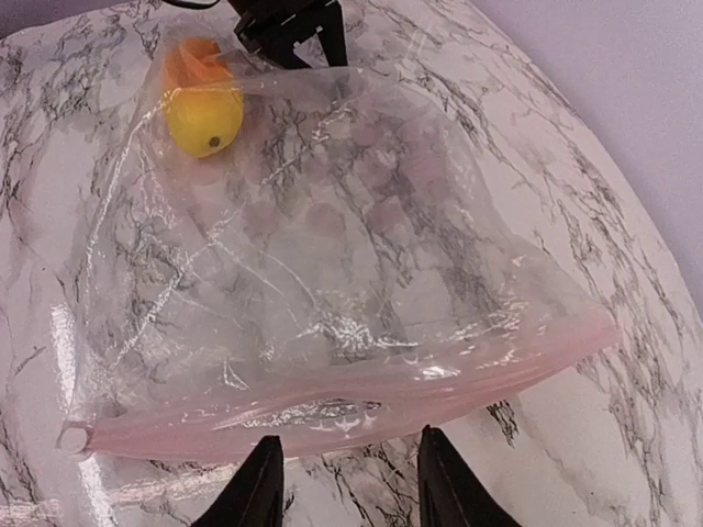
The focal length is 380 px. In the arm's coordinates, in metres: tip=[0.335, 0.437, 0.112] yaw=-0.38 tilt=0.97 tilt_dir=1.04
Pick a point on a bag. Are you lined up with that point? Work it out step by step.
Bag: at (319, 284)
Going straight down, the gripper lands at: (305, 451)
Offset right in the image ≈ 0.006 m
Offset up in the image ≈ 0.095 m
Image right, in the arm's axes = (cos(yaw), sin(yaw)) = (cos(-0.38), sin(-0.38)) = (0.929, -0.371)
Image up, in the arm's axes = (-sin(yaw), cos(yaw)) = (0.371, 0.929)
Move = offset right · image right + offset up · image up = 0.006 · (0.929, -0.371) + 0.095 · (0.371, 0.929) = (0.041, 0.086) m
Goal = tip + move = (0.335, 0.437) + (0.041, 0.086) = (0.376, 0.523) m
Length of the move = √(0.041² + 0.086²) = 0.095 m
Lined up (within 0.02 m)? 0.095 ≥ 0.02, so no
